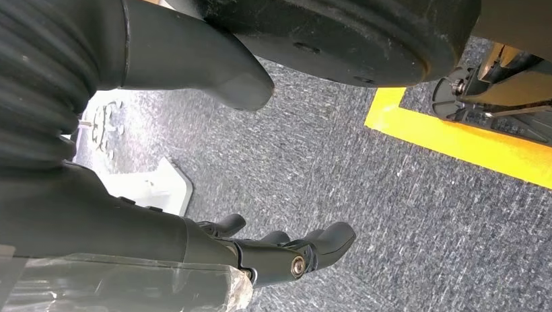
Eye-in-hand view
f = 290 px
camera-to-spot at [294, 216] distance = 691 mm
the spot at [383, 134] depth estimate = 564 mm
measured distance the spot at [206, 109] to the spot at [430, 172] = 766 mm
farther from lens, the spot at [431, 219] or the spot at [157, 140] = the spot at [157, 140]
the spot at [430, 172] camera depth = 497 mm
